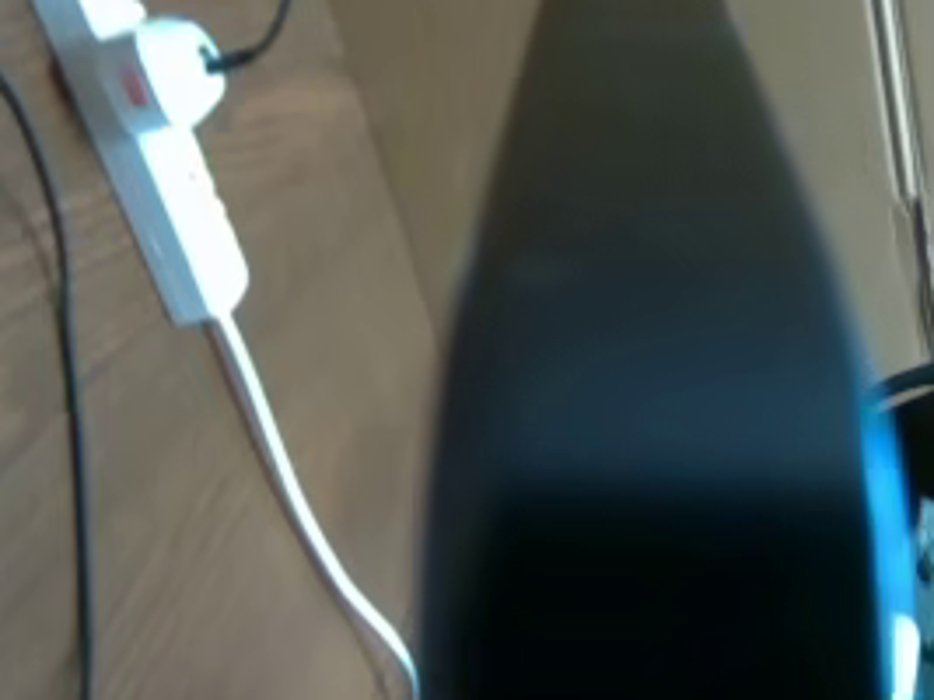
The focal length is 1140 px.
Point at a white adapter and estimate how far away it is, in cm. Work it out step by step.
Position in the image: (141, 78)
Opposite edges: (93, 136), (220, 78)
Span in the image = √((220 - 93)² + (136 - 78)²) = 140 px
Real span ≈ 6.8 cm
Distance = focal length · real span / span in the image = 1140 · 6.8 / 140 = 55.4 cm
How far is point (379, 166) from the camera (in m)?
0.954
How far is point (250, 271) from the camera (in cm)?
69.5
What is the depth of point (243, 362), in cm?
64.9
